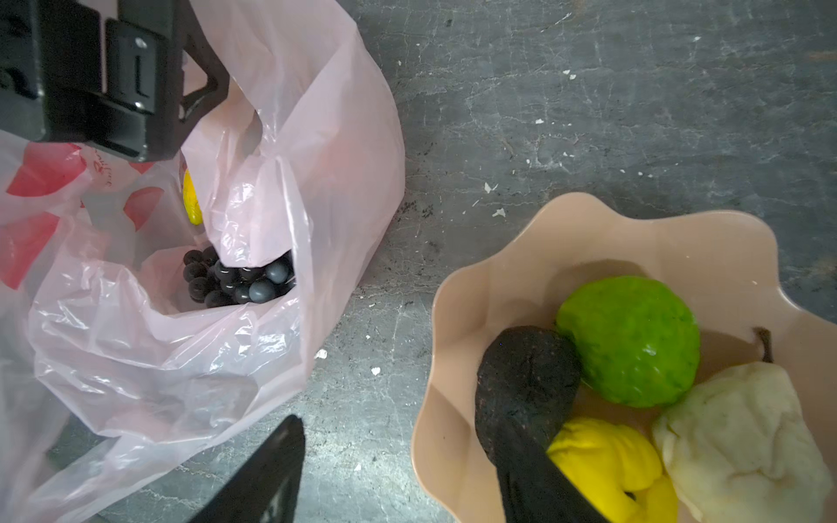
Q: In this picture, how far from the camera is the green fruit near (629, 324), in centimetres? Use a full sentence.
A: Relative to the camera, the green fruit near (629, 324) sits at a depth of 16.7cm.
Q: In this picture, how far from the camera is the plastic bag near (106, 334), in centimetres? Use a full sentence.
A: Relative to the camera, the plastic bag near (106, 334) sits at a depth of 18.2cm.
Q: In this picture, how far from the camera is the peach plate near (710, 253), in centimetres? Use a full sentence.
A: Relative to the camera, the peach plate near (710, 253) sits at a depth of 18.3cm.
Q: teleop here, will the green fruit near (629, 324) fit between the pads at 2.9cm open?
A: No
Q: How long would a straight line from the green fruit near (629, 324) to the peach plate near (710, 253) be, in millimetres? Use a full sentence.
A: The vector from the green fruit near (629, 324) to the peach plate near (710, 253) has a length of 76mm.
